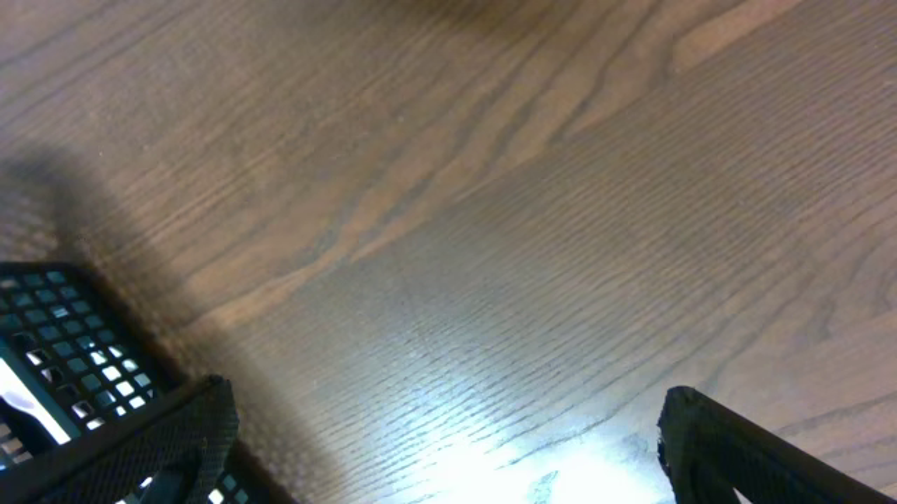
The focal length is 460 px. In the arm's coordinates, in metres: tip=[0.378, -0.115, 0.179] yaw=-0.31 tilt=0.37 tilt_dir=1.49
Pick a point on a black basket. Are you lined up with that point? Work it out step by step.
Black basket: at (91, 371)
Going straight down, the gripper lands at: (472, 286)
Offset right in the image ≈ -0.220 m
Offset up in the image ≈ -0.048 m
Image right, in the arm's axes = (cos(yaw), sin(yaw)) = (cos(-0.31), sin(-0.31)) = (0.952, -0.305)
Image up, in the arm's axes = (-sin(yaw), cos(yaw)) = (0.305, 0.952)
Move = offset right × image right + offset up × image up = -0.220 × (0.952, -0.305) + (-0.048) × (0.305, 0.952) = (-0.224, 0.021) m
New position = tip + move = (0.378, -0.115) + (-0.224, 0.021) = (0.154, -0.094) m
Length of the move = √((-0.224)² + 0.021²) = 0.225 m
Lined up (within 0.02 m)? 0.225 ≥ 0.02, so no
